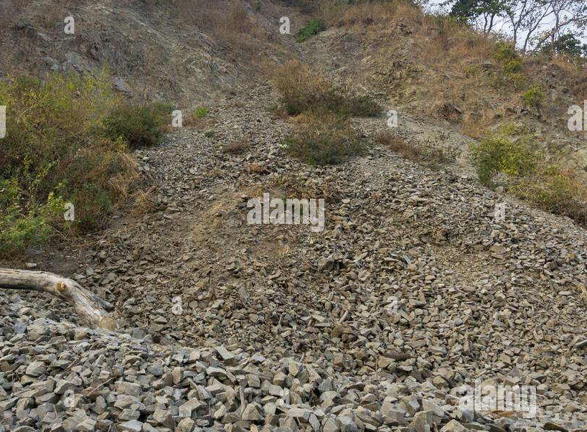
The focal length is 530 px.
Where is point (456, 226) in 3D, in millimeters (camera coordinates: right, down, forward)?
(2273, 153, 7391)

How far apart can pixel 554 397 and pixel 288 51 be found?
14.8 meters

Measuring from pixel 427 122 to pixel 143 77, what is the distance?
7.06 m

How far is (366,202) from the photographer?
309 inches

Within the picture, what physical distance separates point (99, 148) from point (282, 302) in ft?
14.4

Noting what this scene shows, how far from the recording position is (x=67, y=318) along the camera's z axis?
16.7 feet

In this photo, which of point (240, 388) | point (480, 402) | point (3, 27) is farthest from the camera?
point (3, 27)

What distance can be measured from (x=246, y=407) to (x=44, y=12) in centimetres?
1295

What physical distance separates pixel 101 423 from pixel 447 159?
873 cm

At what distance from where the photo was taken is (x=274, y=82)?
46.3 feet

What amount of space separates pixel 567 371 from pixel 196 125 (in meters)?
8.13

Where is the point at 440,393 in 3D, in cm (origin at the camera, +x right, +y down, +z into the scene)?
(131, 158, 463)

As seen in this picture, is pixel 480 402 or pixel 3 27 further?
pixel 3 27

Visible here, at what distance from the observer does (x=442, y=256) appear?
6909 millimetres

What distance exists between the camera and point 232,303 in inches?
225

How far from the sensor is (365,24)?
62.6 ft

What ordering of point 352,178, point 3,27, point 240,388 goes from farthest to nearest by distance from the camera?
point 3,27 > point 352,178 > point 240,388

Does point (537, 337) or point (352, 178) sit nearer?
point (537, 337)

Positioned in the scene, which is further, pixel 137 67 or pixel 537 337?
pixel 137 67

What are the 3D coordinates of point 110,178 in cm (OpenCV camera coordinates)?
(-271, -55, 783)

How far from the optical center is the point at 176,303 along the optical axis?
5.82m

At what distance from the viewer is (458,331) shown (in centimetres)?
566

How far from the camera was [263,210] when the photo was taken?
23.7 ft
